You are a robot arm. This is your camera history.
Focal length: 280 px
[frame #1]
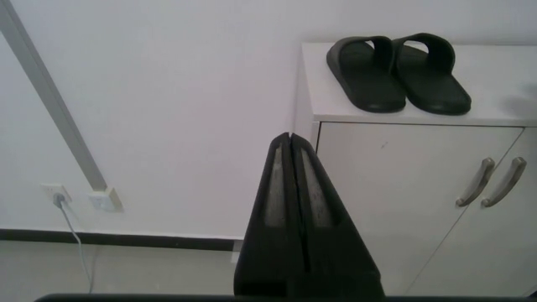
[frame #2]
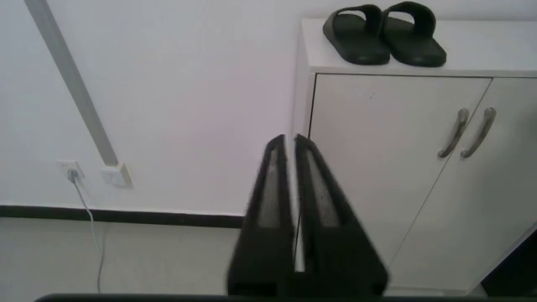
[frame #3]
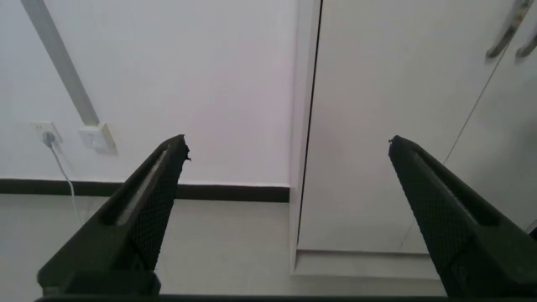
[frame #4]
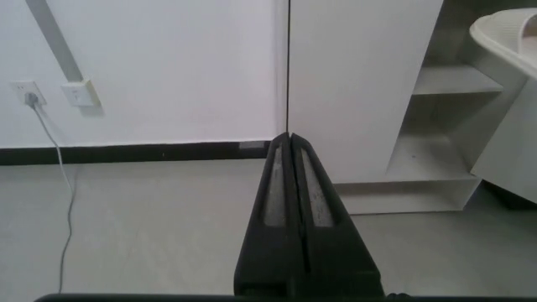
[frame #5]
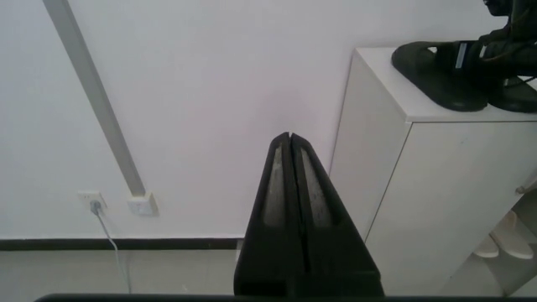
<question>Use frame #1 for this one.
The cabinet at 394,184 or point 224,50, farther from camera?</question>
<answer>point 224,50</answer>
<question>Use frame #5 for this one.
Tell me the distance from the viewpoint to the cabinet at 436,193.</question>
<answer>36.9 centimetres</answer>
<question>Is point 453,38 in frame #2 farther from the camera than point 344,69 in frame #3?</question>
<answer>yes</answer>
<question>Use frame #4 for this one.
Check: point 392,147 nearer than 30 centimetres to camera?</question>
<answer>no</answer>
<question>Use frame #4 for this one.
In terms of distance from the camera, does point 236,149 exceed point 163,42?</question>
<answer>yes</answer>
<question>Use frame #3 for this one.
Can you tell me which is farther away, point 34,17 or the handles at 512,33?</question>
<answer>point 34,17</answer>
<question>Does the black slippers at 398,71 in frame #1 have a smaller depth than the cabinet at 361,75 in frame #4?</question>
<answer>yes</answer>
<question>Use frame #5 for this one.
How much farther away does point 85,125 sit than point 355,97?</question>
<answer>9.4 centimetres</answer>
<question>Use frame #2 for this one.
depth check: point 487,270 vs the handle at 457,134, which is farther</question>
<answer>point 487,270</answer>
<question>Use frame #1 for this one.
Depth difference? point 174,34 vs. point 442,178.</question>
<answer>13.8 centimetres</answer>
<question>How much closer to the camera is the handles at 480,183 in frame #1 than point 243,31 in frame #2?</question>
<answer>20.9 centimetres</answer>
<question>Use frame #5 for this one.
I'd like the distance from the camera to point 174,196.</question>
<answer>69.0 centimetres</answer>
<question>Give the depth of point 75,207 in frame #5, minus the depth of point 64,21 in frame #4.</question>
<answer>14.5 centimetres</answer>
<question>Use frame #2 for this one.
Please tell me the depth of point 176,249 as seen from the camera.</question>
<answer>80.5 centimetres</answer>
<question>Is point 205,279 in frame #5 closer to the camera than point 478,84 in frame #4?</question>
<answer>no</answer>
